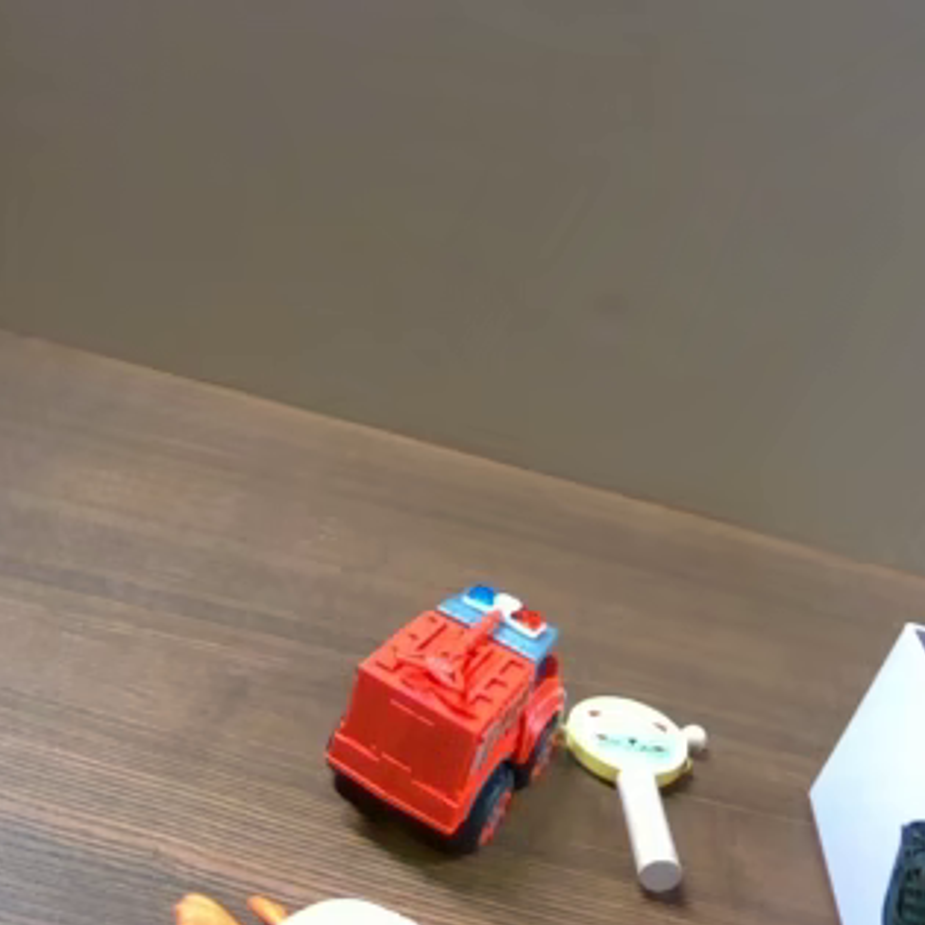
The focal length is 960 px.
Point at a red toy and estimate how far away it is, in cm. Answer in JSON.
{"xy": [456, 700], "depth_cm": 29.8}
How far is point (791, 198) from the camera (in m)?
0.53
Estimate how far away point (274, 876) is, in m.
0.30
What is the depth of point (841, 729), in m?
0.45
